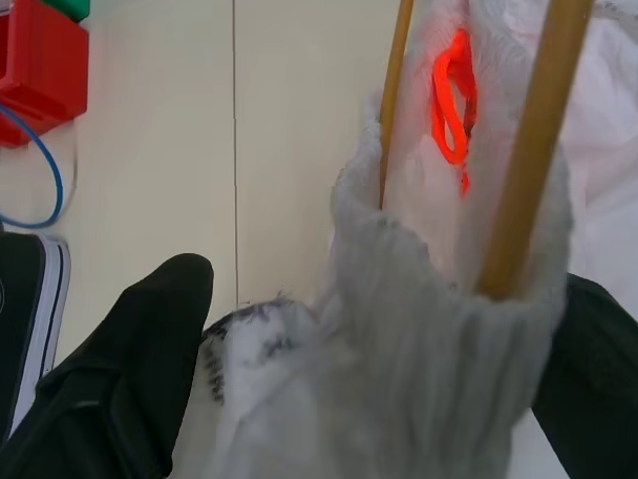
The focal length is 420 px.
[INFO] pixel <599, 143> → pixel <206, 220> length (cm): 26
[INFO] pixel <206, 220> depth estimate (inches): 13
